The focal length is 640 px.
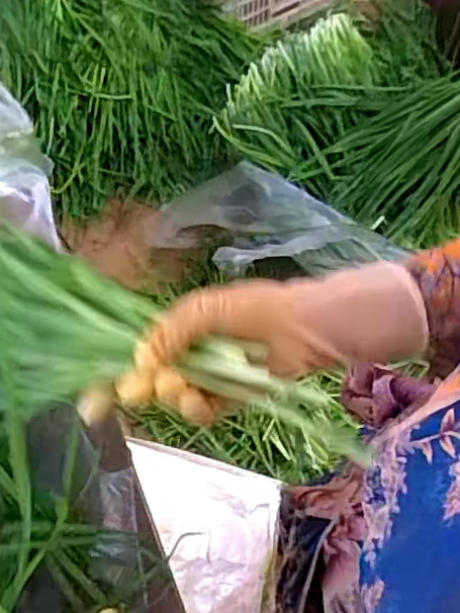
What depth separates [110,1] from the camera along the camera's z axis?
1.53 metres

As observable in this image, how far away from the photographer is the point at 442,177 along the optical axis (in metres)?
1.22

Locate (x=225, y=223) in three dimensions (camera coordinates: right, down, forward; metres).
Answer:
(-0.008, -0.162, 1.291)

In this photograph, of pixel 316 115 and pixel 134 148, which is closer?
pixel 316 115

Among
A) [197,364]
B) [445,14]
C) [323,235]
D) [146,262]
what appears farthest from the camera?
[445,14]

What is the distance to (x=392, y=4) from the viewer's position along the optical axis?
1.71 metres

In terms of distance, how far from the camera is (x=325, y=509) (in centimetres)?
52.9

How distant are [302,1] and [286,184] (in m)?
0.72

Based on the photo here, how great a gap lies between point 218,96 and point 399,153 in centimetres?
55.3

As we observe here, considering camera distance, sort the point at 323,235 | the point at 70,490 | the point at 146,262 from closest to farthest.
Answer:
the point at 70,490
the point at 323,235
the point at 146,262

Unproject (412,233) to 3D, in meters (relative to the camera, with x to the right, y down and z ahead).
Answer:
(0.353, -0.136, 1.247)

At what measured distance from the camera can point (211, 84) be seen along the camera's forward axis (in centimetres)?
157.4

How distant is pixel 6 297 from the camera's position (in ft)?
1.44

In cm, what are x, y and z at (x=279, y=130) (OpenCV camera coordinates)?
(9.6, -33.5, 126.5)

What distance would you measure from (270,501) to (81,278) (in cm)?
64.3

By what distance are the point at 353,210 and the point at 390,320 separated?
2.843ft

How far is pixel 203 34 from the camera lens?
1.59m

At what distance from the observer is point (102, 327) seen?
0.39 metres

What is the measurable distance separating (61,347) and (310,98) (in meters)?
0.96

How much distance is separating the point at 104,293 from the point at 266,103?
0.93 m

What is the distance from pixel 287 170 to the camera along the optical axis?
4.049ft

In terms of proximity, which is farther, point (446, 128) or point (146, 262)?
point (146, 262)
